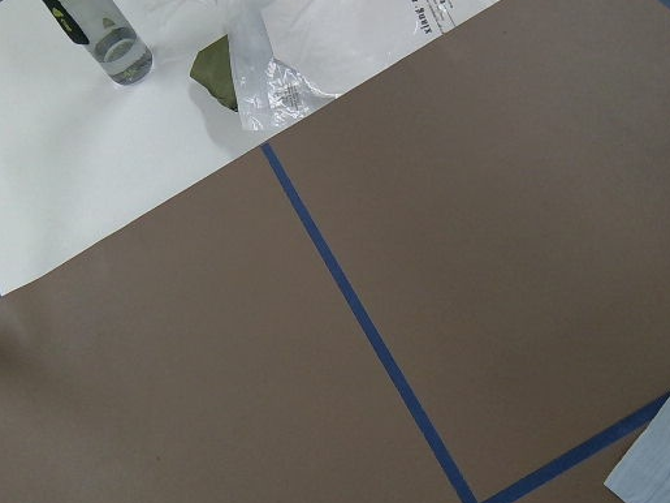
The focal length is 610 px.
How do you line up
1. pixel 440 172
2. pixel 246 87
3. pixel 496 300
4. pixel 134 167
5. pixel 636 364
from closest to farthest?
pixel 636 364
pixel 496 300
pixel 440 172
pixel 246 87
pixel 134 167

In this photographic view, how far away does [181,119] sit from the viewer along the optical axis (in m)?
0.818

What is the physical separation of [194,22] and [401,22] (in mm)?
319

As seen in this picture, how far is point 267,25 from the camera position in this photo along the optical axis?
2.619ft

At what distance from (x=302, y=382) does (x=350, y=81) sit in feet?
1.325

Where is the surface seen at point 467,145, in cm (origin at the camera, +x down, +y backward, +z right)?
(-9.9, -56.3, 12.3)

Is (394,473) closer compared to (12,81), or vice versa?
(394,473)

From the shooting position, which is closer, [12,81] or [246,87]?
[246,87]

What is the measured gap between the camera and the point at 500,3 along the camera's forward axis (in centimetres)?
62.6

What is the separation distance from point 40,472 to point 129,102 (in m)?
0.523

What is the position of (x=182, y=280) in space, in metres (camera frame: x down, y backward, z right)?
(0.028, -0.580, -0.146)

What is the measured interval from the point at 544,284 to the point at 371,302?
5.60 inches

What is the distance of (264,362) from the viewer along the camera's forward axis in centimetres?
52.3

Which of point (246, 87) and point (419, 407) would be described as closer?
point (419, 407)

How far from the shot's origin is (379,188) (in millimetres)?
568

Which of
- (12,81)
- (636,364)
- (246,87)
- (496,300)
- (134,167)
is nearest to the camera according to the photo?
(636,364)

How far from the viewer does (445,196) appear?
547 millimetres

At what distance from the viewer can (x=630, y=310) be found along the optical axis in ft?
1.518

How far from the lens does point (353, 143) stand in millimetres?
598

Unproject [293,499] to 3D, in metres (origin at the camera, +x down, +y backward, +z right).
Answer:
(0.192, -0.467, -0.032)

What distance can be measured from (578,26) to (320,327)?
383 millimetres

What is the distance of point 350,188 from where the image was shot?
22.69 inches

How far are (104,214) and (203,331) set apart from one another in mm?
311
